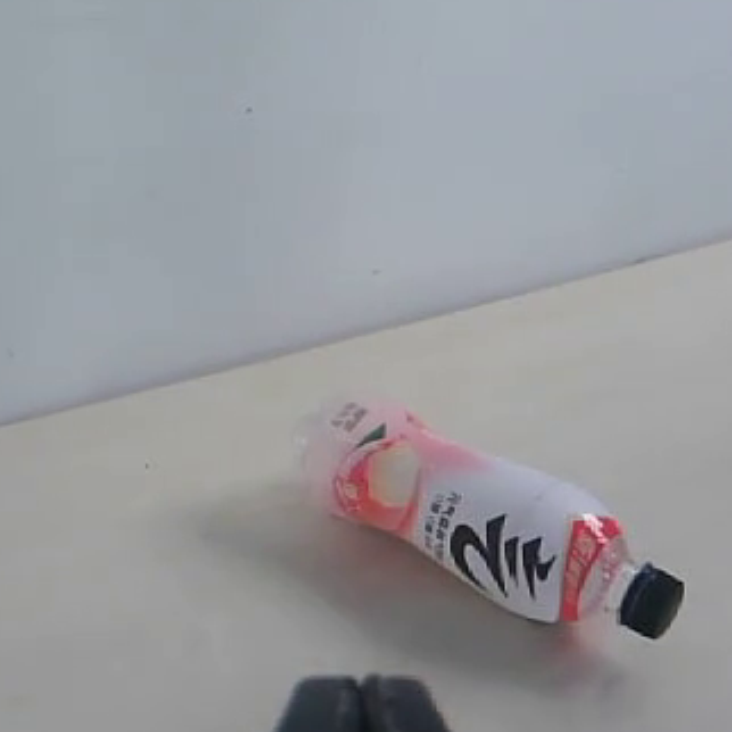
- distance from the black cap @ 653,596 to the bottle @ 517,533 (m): 0.07
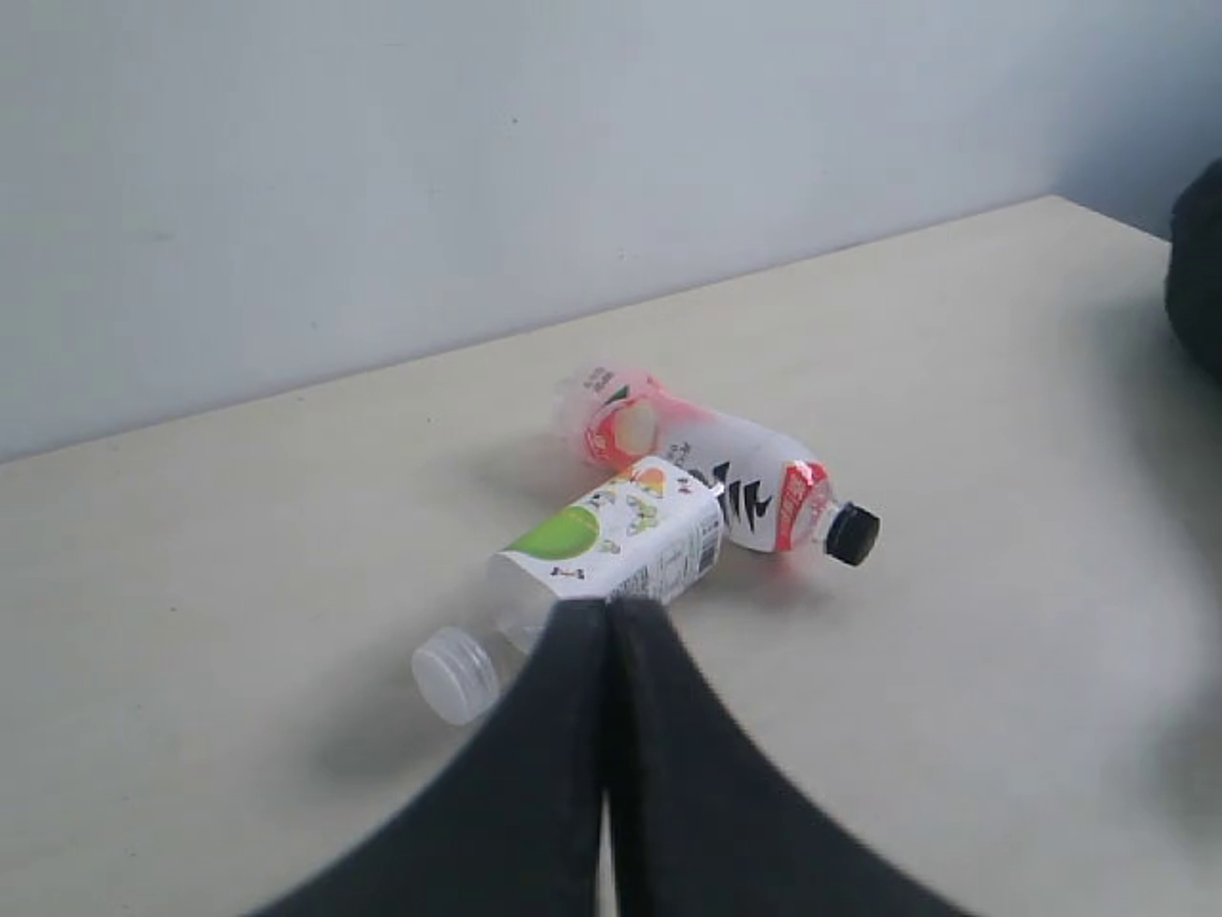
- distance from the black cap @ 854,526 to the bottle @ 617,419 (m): 0.15
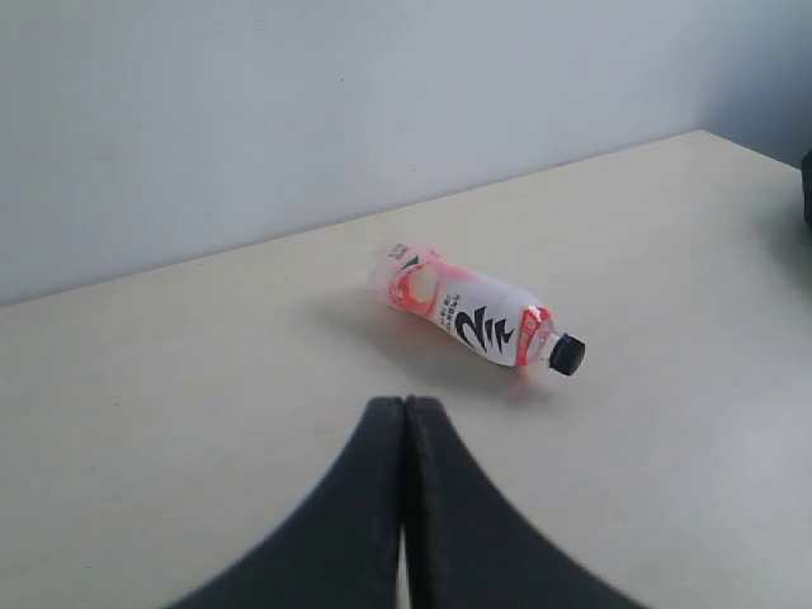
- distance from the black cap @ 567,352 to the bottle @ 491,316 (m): 0.07
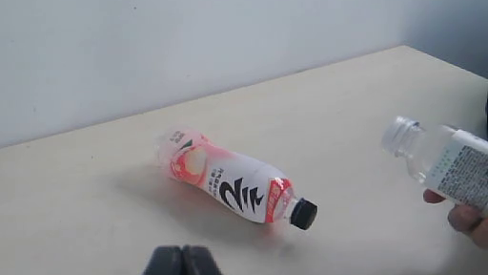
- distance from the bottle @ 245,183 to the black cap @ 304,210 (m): 0.07
